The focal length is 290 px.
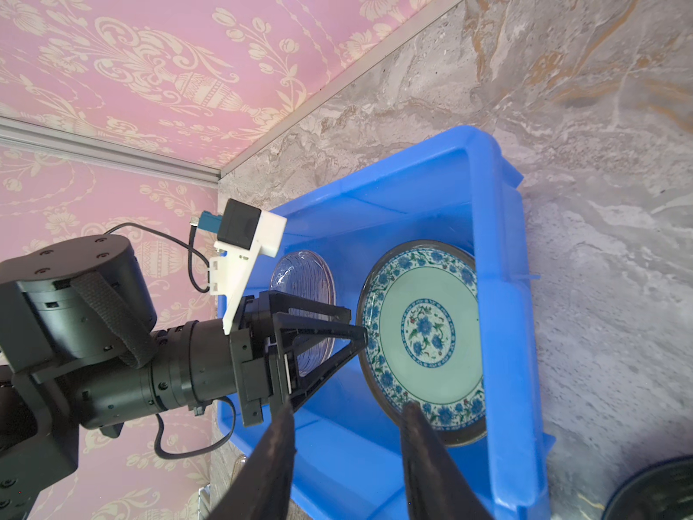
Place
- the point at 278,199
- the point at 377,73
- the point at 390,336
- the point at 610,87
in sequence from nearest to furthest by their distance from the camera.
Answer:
the point at 610,87 → the point at 390,336 → the point at 377,73 → the point at 278,199

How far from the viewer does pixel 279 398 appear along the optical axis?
0.206 metres

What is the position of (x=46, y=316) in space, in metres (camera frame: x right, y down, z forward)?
(-0.172, 0.030, 0.166)

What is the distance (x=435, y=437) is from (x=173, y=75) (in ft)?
1.685

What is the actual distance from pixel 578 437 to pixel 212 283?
0.892 ft

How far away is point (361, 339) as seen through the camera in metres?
0.247

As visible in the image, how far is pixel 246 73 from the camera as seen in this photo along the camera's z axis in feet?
1.331

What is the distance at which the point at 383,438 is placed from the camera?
0.984 ft

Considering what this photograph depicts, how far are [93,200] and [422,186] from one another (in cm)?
71.3

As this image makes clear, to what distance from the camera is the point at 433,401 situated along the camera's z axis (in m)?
0.245

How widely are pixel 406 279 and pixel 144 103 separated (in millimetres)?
510

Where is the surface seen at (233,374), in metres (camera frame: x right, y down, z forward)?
(-0.084, 0.079, 0.217)

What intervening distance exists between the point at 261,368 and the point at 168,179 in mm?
677

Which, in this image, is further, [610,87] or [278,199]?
[278,199]

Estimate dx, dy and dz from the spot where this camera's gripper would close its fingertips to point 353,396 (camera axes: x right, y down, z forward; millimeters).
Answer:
(8, 95, 237)

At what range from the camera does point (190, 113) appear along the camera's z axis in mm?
503

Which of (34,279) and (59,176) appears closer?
(34,279)

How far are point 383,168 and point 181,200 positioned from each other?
69.2 centimetres

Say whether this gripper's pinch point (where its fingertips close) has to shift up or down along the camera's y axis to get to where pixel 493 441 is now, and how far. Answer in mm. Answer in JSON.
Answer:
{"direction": "down", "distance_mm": 29}

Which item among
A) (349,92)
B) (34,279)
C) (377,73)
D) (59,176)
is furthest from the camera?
(59,176)

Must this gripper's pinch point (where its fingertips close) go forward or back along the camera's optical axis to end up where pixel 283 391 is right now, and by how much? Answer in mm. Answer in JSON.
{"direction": "forward", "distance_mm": 109}

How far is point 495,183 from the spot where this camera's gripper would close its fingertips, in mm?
120

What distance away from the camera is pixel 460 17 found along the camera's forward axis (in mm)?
260

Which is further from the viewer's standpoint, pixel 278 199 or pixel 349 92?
pixel 278 199

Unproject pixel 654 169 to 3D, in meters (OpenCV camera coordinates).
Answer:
(0.178, -0.049, 0.169)

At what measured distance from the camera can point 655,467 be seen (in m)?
0.155

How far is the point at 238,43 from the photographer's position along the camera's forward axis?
353mm
